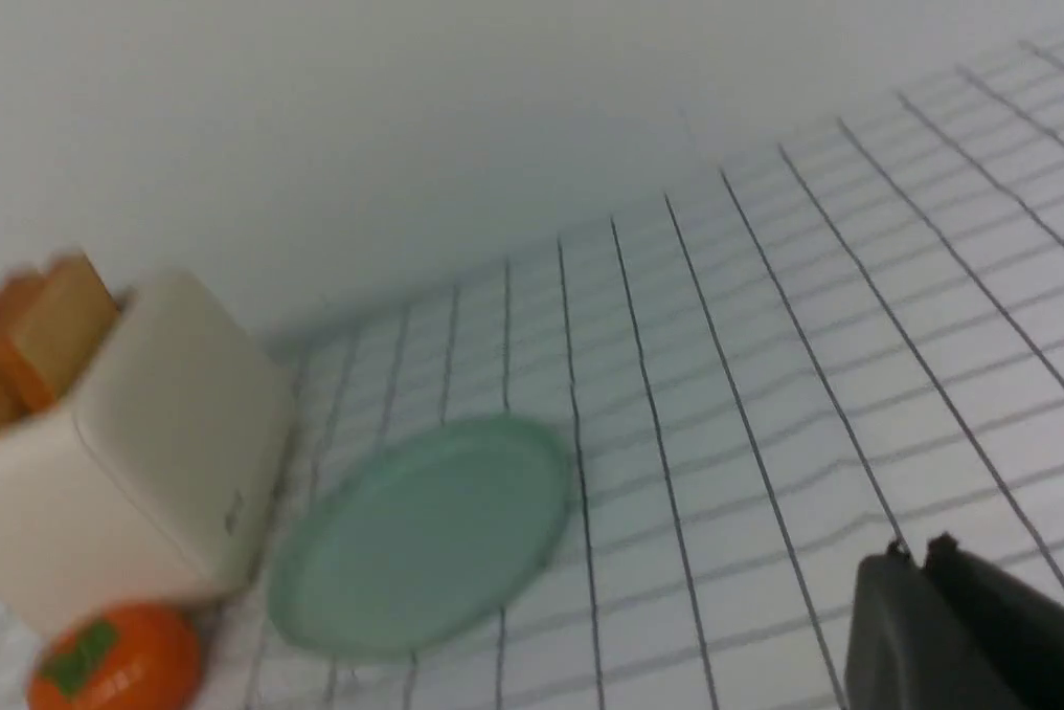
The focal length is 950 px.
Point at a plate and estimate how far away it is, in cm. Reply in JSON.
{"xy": [420, 535], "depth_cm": 55.2}
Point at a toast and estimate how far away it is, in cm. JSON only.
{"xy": [20, 335], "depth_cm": 49.6}
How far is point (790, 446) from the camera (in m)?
0.48
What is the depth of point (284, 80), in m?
0.72
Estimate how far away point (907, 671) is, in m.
0.08
